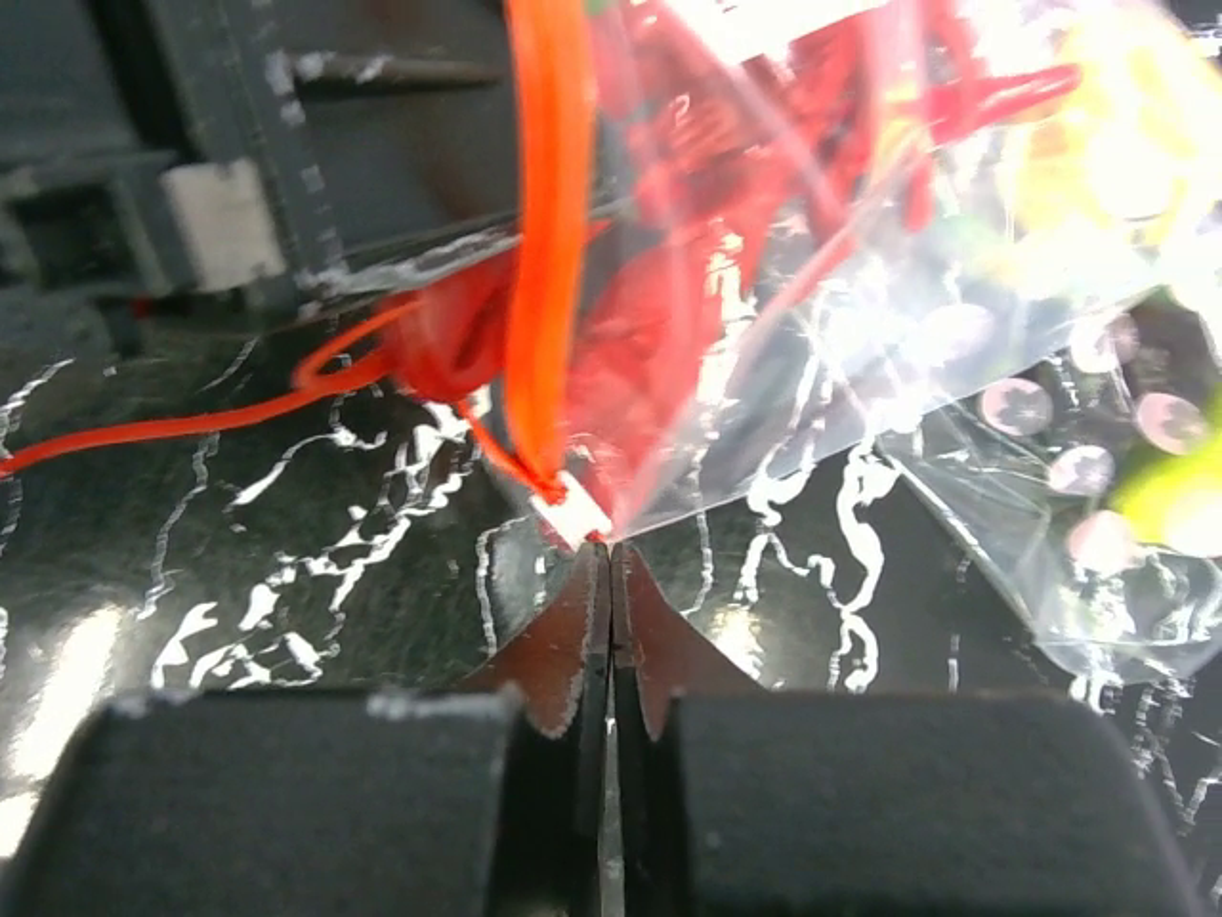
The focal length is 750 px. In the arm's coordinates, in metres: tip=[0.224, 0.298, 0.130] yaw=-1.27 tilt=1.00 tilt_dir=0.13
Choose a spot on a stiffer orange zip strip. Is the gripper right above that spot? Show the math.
Stiffer orange zip strip: at (547, 230)
Spot straight below the gripper: (528, 557)
Gap right in the image ≈ -0.019 m, after correcting for the viewing angle (in raw pixels, the point is right of the landing spot)
Gap up in the image ≈ 0.049 m
Image right, in the arm's axes = (cos(yaw), sin(yaw)) = (cos(-1.27), sin(-1.27)) = (0.296, -0.955)
Image up, in the arm's axes = (-sin(yaw), cos(yaw)) = (0.955, 0.296)
Move = gap right * image right + gap up * image up = -0.019 * (0.296, -0.955) + 0.049 * (0.955, 0.296) = (0.041, 0.033) m
Goal = tip + move = (0.224, 0.298) + (0.041, 0.033) = (0.265, 0.331) m
Distance to move = sqrt(0.041^2 + 0.033^2) = 0.053 m
Lined up (within 0.02 m)? 0.053 >= 0.02, so no
